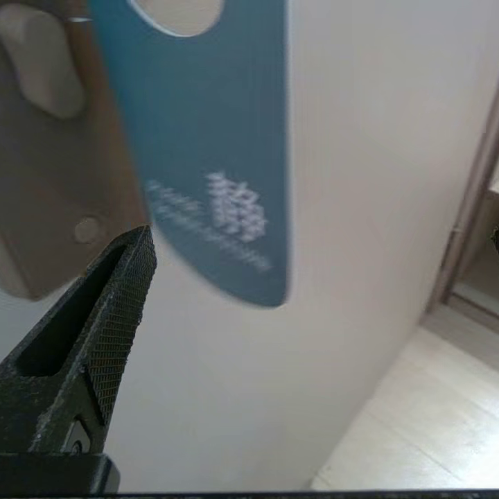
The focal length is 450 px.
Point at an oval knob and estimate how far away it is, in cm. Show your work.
Location: (40, 58)
Opposite edges: (15, 71), (69, 47)
Size in the image = √((69 − 15)² + (71 − 47)²) = 59 px
Real size ≈ 2.4 cm
Distance = focal length × real size / size in the image = 450 × 2.4 / 59 = 18.3 cm
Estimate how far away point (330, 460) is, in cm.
96.2
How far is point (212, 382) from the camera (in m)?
0.433
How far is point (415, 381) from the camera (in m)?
1.097
